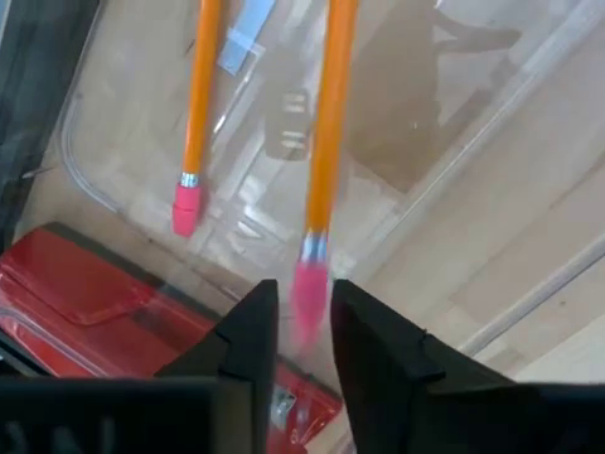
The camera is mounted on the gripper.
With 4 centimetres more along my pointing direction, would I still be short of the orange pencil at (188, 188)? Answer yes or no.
Yes
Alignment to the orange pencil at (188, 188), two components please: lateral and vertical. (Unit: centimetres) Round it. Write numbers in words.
Left by five centimetres; up by one centimetre
